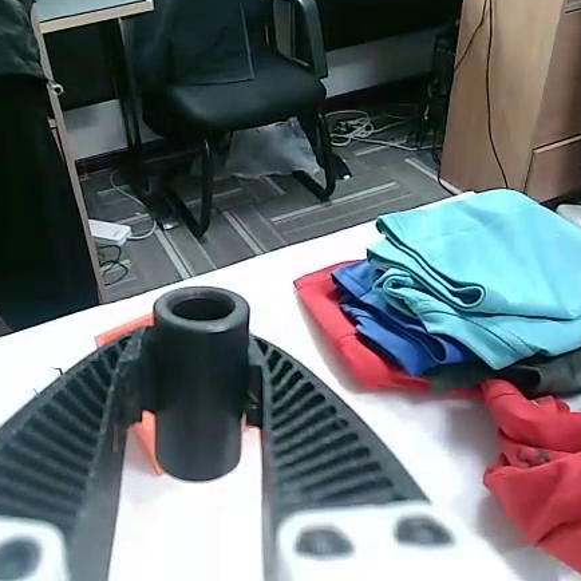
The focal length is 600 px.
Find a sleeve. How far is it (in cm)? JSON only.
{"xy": [202, 395], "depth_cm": 13.0}
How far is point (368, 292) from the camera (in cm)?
48.2
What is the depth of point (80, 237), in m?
0.986
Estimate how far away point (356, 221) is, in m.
1.705
